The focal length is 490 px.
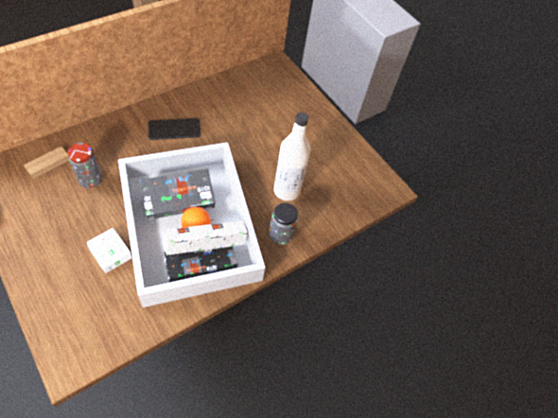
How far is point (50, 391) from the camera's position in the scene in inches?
41.27

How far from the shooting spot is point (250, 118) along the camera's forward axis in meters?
1.531

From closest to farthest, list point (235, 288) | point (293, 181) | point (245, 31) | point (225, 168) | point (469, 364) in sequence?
point (235, 288) < point (293, 181) < point (225, 168) < point (245, 31) < point (469, 364)

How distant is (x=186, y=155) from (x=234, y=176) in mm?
152

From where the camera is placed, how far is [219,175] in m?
1.398

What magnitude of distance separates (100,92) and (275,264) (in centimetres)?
71.9

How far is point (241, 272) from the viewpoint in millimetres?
1163

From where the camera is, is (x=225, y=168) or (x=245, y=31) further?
(x=245, y=31)

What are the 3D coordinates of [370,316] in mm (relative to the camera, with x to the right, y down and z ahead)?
(407, 479, 2175)

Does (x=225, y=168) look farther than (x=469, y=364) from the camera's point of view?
No

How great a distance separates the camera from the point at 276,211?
4.001 ft

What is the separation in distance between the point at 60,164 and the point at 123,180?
0.233m

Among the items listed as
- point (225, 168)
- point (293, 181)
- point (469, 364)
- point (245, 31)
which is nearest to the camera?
point (293, 181)

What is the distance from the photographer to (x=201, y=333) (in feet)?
6.741

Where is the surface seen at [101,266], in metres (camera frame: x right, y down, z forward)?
(-0.438, 0.141, 1.195)

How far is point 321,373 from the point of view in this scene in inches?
79.45

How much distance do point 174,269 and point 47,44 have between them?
2.116 ft

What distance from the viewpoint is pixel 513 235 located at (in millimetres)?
2492

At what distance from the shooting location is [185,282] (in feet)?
3.724

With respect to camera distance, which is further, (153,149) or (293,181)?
(153,149)

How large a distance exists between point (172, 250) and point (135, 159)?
309 mm

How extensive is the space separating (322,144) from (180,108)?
1.517 ft

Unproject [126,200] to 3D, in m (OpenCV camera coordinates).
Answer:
(-0.390, -0.021, 1.236)
